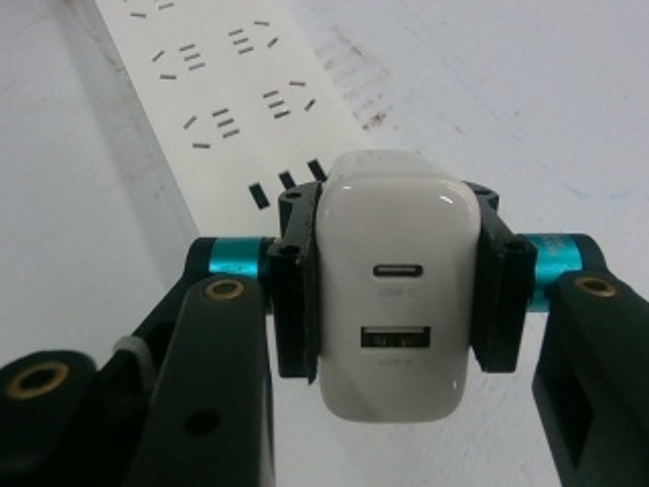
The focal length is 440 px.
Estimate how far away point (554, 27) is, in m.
0.287
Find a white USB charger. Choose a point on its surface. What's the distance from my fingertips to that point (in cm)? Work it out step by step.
Where the fingertips would meet: at (383, 268), depth ≈ 11.2 cm
White USB charger: at (392, 295), depth ≈ 9.6 cm
Ahead = object depth − fingertip depth = 9.6 − 11.2 = -1.6 cm
Right of the fingertips ≈ 0.1 cm
Down from the fingertips ≈ 0.5 cm
Distance = √(ahead² + right² + down²) = √((-1.6)² + 0.1² + 0.5²) = 1.7 cm
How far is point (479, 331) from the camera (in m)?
0.095
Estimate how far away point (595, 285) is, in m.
0.076
